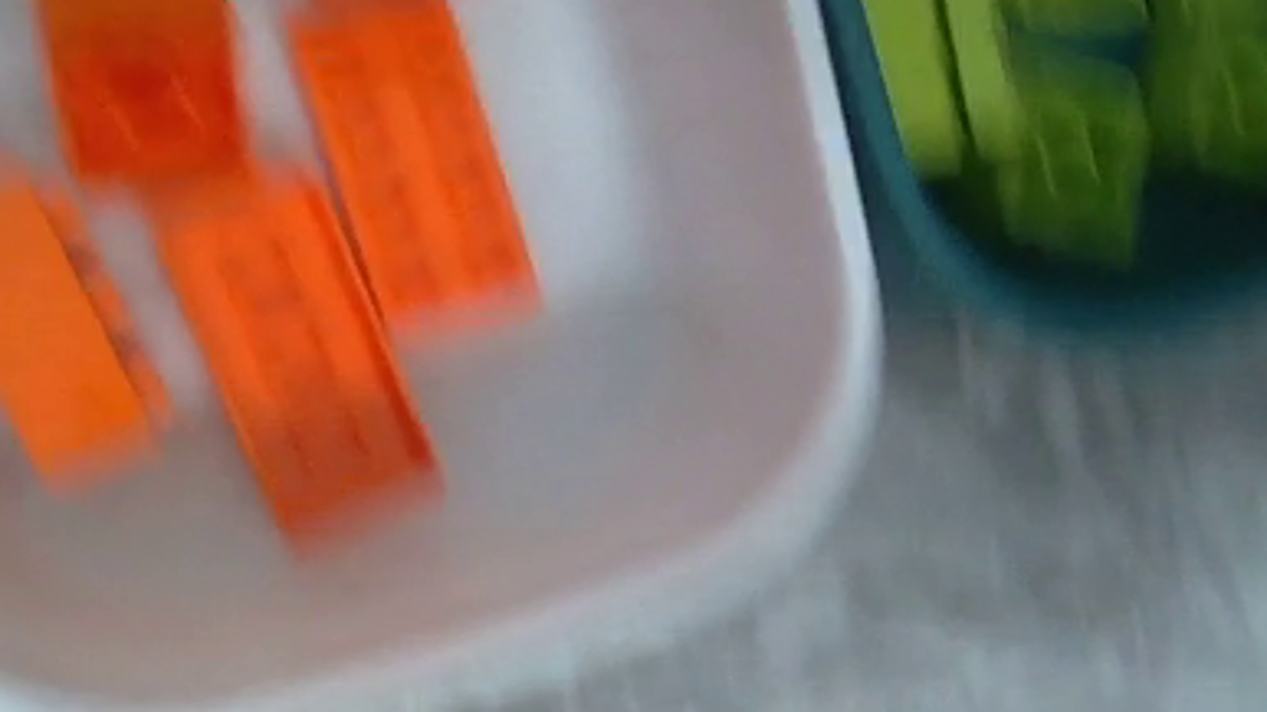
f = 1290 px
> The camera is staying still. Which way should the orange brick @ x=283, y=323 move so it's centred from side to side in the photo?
Right
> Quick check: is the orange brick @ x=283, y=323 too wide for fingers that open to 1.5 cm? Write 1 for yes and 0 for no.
1
